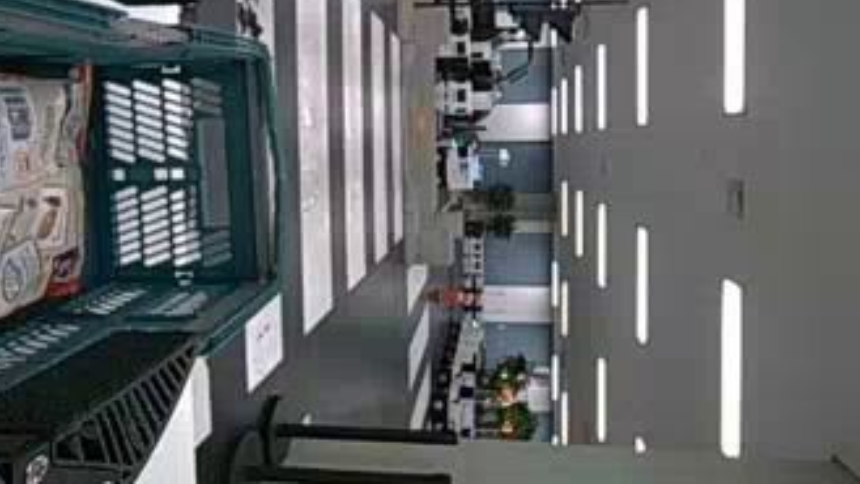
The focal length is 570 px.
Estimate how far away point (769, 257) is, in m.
3.354
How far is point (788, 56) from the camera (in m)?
3.150
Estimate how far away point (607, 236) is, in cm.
809.7
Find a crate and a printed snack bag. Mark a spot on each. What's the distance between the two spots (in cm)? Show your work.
Crate: at (184, 163), depth ~ 46.5 cm
Printed snack bag: at (14, 119), depth ~ 32.4 cm
Gap across the image ~ 4.9 cm
Depth gap = 46.5 - 32.4 = 14.1 cm
Total distance = sqrt(gap across the image**2 + depth gap**2) = sqrt(4.9**2 + 14.1**2) = 14.9 cm
